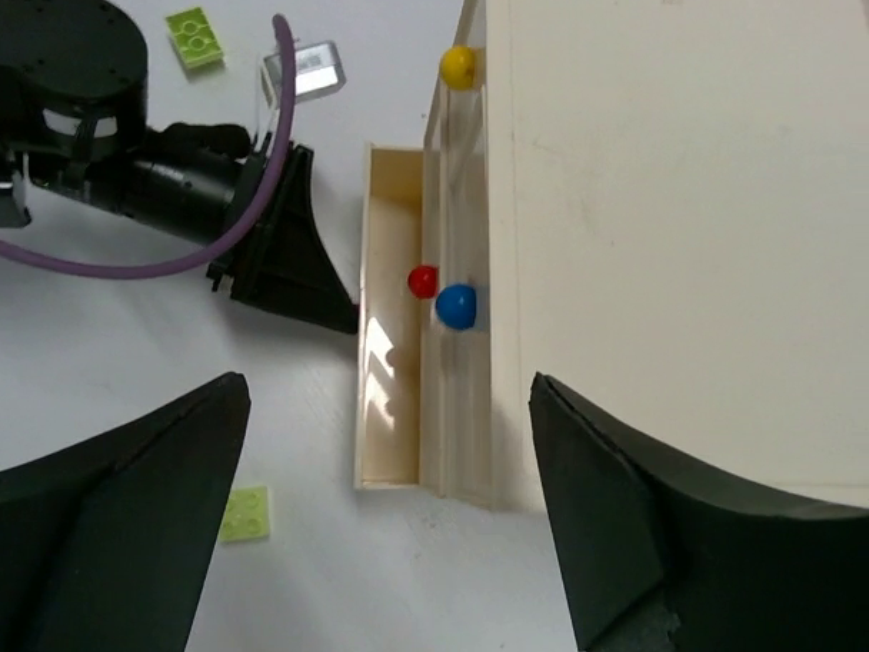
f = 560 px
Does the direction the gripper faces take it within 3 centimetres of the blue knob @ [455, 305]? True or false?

False.

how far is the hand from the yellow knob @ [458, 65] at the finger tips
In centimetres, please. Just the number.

16.7

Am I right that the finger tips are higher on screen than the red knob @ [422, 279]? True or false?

False.

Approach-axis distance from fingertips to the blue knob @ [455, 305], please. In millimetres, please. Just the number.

63

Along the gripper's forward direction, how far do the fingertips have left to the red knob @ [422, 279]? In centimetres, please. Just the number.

12.9

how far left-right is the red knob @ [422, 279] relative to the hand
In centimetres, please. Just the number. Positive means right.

1.1

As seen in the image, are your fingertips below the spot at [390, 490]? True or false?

False.

